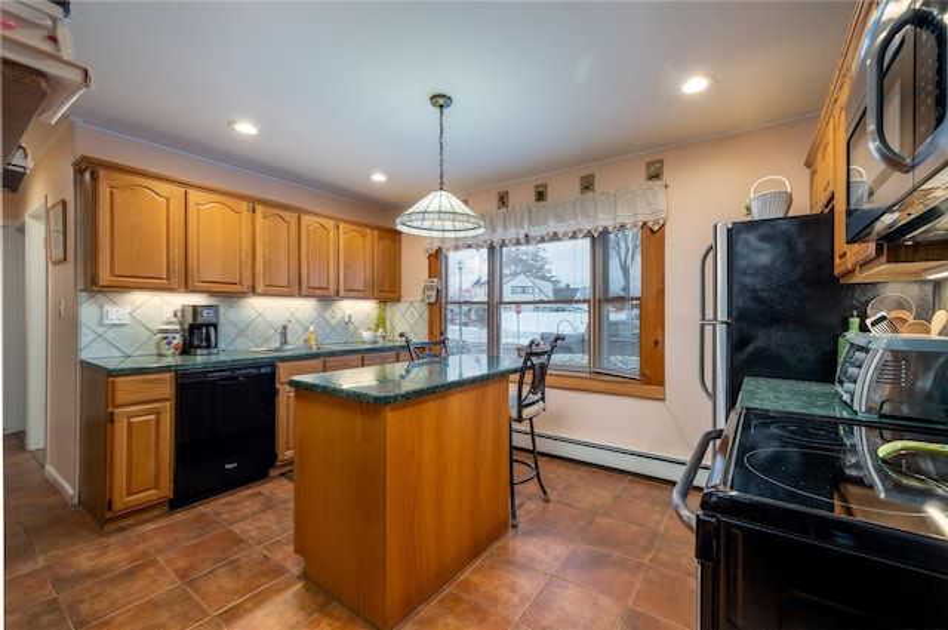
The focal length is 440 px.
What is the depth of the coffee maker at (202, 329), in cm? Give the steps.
Opposite edges: (199, 304), (199, 354)
Physical size ≈ 36.2 cm
Size in pixels = 354 − 304 = 50 px
Distance from the camera = focal length × physical size / size in pixels = 440 × 36.2 / 50 = 318.6 cm
